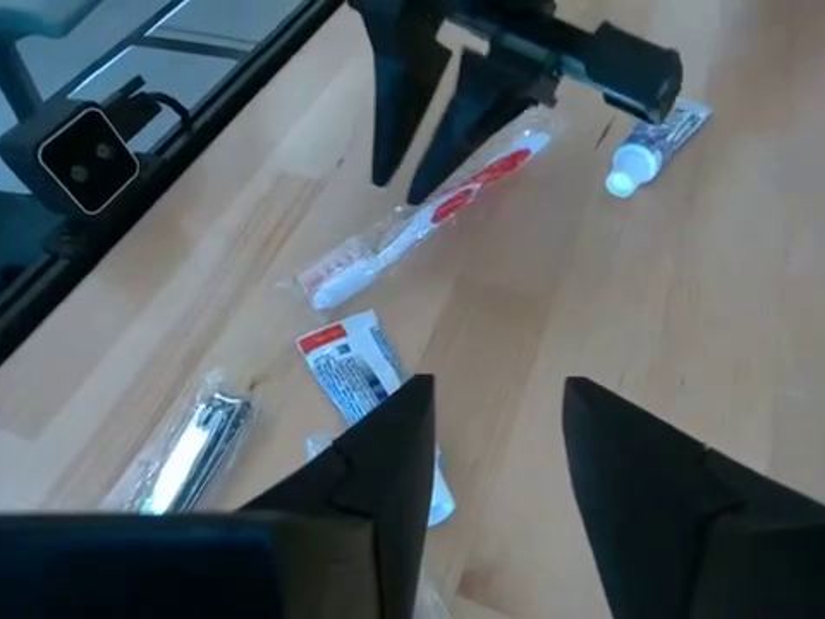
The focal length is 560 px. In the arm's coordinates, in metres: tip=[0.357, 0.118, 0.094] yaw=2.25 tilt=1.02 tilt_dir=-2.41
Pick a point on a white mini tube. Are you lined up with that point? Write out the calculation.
White mini tube: pixel (349, 372)
Spot straight below the gripper: (509, 548)
Offset right in the image ≈ -0.061 m
Offset up in the image ≈ 0.067 m
Image right, in the arm's axes = (cos(yaw), sin(yaw)) = (cos(2.25), sin(2.25)) = (-0.628, 0.778)
Image up, in the arm's axes = (-sin(yaw), cos(yaw)) = (-0.778, -0.628)
Move = offset right * image right + offset up * image up = -0.061 * (-0.628, 0.778) + 0.067 * (-0.778, -0.628) = (-0.014, -0.090) m
New position = tip + move = (0.357, 0.118) + (-0.014, -0.090) = (0.343, 0.028) m
Length of the move = sqrt((-0.014)^2 + (-0.090)^2) = 0.091 m
Lined up (within 0.02 m)? 0.091 >= 0.02, so no
